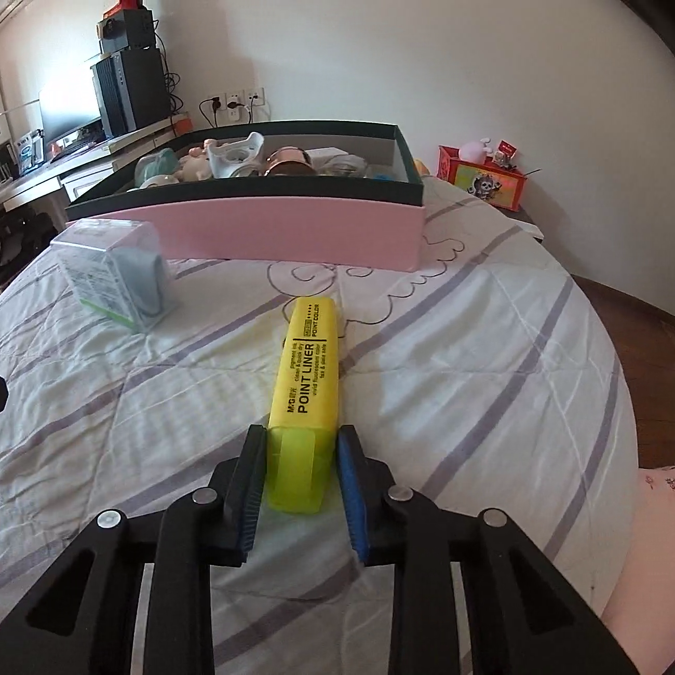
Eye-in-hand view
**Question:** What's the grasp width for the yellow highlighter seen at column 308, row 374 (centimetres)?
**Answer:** about 2.5 centimetres

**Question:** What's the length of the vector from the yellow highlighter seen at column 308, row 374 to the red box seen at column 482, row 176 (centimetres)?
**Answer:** about 123.5 centimetres

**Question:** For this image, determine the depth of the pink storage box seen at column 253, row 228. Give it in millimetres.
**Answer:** about 191 millimetres

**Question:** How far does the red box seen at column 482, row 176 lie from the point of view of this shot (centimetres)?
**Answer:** about 90.9 centimetres

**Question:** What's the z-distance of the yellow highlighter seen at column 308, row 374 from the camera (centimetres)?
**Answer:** about 12.7 centimetres

